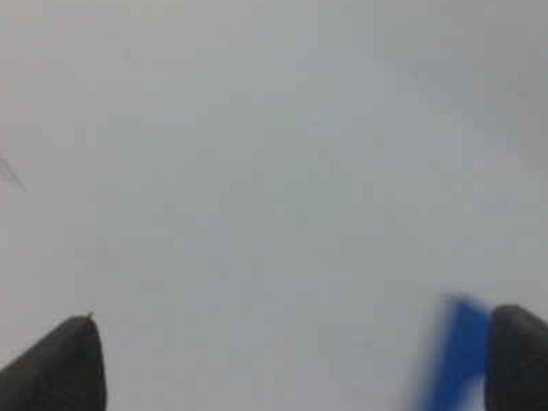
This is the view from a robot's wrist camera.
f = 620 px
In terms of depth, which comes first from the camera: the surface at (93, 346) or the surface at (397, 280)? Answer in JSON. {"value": "surface at (93, 346)"}
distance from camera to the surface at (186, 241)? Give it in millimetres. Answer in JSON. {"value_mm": 331}
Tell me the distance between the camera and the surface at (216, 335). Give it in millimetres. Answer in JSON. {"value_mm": 325}
